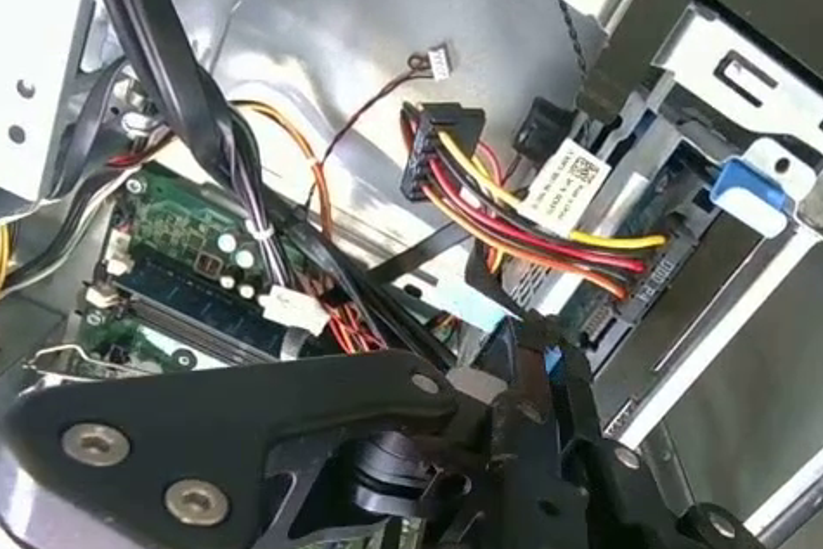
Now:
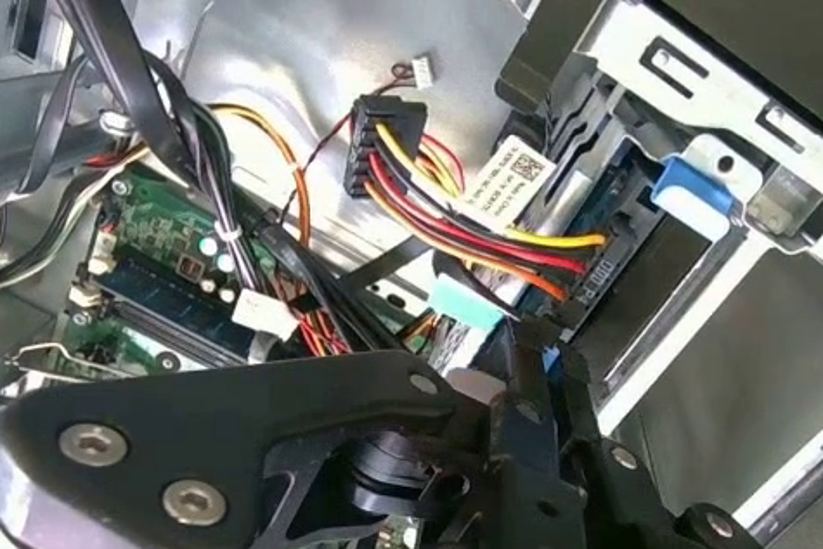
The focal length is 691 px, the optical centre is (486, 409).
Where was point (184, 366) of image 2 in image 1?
[201, 363]
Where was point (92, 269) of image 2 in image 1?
[111, 269]
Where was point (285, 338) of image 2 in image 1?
[316, 333]
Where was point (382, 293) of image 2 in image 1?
[400, 285]
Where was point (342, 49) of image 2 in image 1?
[356, 42]
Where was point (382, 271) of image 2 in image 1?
[404, 265]
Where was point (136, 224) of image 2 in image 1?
[150, 222]
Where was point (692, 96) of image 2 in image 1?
[761, 105]
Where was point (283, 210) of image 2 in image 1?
[305, 206]
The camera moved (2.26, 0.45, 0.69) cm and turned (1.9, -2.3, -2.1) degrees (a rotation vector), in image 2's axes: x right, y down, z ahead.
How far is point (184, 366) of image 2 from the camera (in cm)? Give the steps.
Same point in image 1: (201, 363)
Lens distortion: small
Without the rotation = (201, 363) rotated by (-1.9, 2.3, 2.1) degrees = (235, 377)
Disparity in x = 235 - 184 = 51 px
Pixels from centre = 235 - 486 = -251 px
Depth = (focal length * move right - pixels from centre * move ahead) / disparity = (691 * 2.26 - (-251) * 0.69) / 51 = (1561.66 - (-173.19)) / 51 = 1734.85 / 51 = 34.0 cm
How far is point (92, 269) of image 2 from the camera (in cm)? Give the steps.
Same point in image 1: (111, 269)
Lens distortion: small
Without the rotation = (111, 269) rotated by (-1.9, 2.3, 2.1) degrees = (153, 283)
Disparity in x = 153 - 92 = 61 px
Pixels from centre = 153 - 486 = -333 px
Depth = (focal length * move right - pixels from centre * move ahead) / disparity = (691 * 2.26 - (-333) * 0.69) / 61 = (1561.66 - (-229.77)) / 61 = 1791.43 / 61 = 29.4 cm
